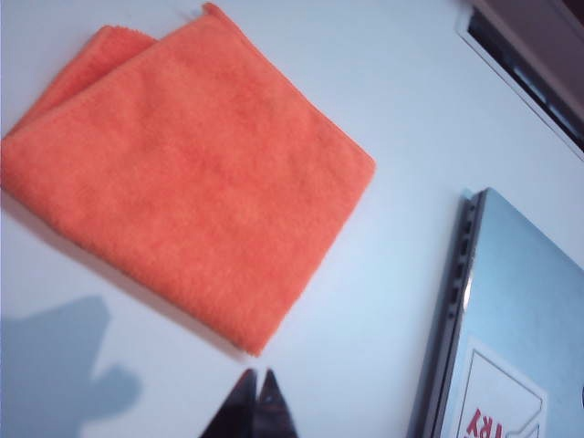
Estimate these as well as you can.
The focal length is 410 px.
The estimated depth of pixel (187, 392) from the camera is 0.200m.
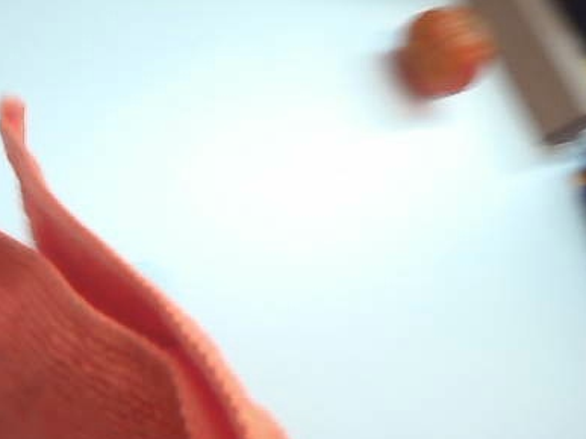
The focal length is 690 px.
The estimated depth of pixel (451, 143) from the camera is 0.618m.
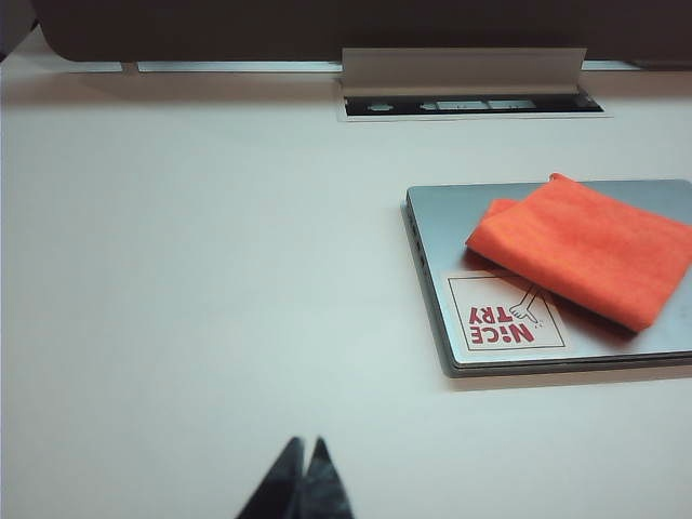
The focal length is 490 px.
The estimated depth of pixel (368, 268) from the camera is 0.464m.
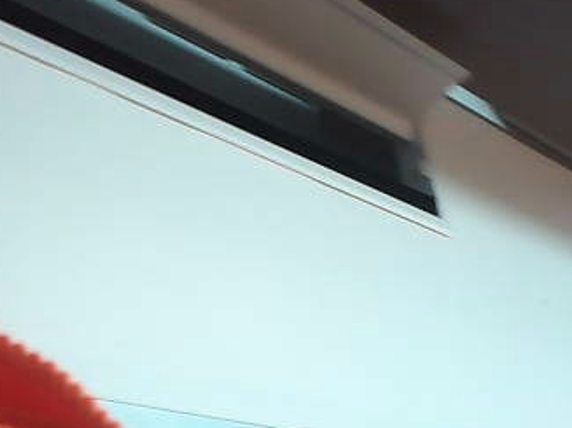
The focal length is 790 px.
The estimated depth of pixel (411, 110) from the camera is 0.629m.
